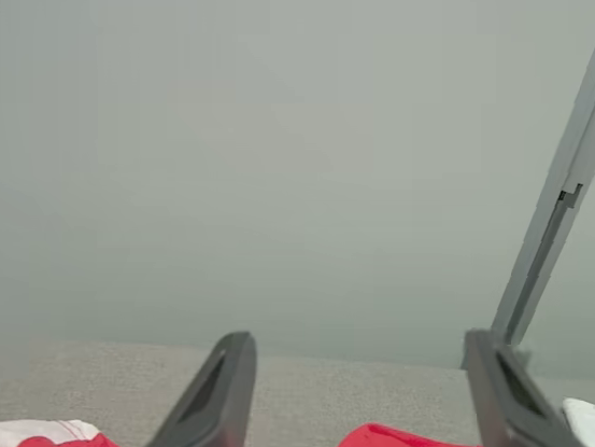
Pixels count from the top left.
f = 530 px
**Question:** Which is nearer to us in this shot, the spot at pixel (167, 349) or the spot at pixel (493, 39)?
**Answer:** spot at pixel (167, 349)

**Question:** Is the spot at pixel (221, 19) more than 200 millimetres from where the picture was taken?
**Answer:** yep

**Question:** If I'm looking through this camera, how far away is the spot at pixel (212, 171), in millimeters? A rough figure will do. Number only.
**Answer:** 638

